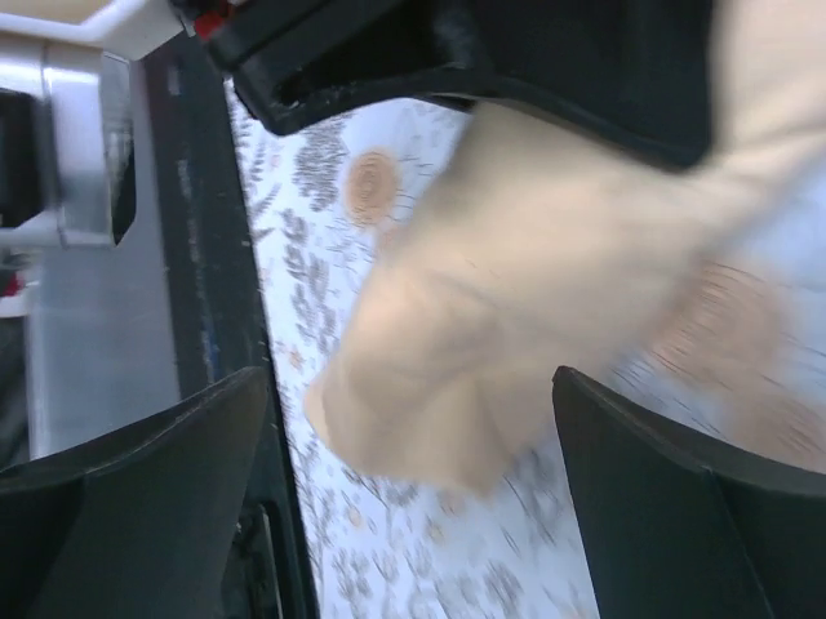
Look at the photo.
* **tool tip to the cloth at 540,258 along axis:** 2.4 cm
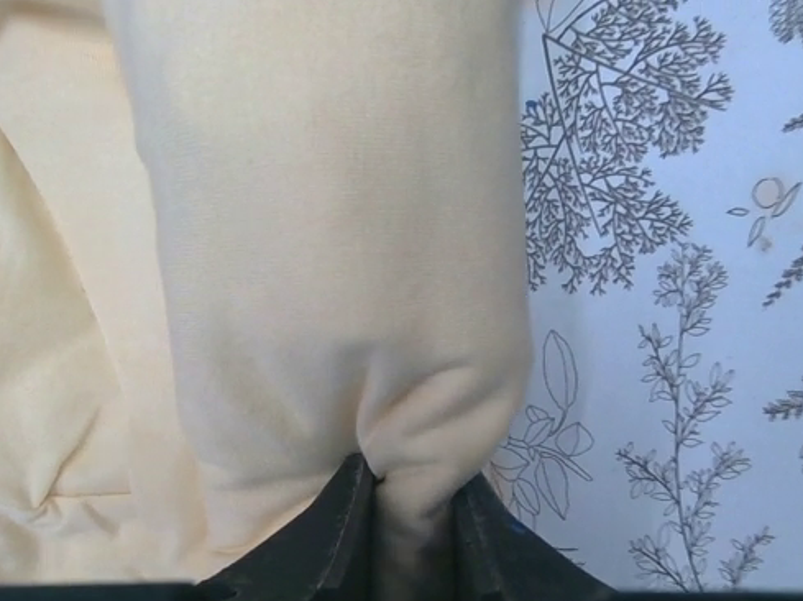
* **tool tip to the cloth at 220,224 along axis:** 2.6 cm
